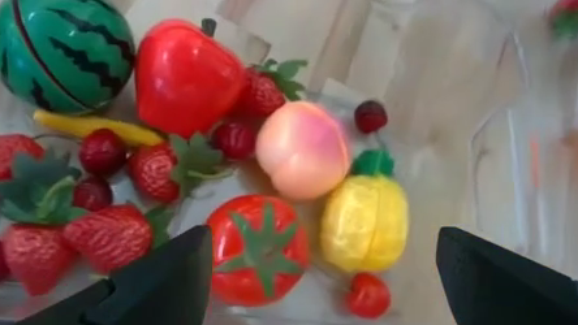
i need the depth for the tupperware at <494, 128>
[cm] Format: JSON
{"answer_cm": 33.6}
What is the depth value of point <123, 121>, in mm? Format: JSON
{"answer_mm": 227}
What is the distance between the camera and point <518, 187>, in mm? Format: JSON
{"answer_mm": 326}
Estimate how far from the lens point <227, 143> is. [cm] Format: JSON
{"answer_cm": 23.1}
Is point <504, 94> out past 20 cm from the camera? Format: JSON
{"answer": true}
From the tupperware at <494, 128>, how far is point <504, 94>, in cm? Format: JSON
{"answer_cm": 3.7}
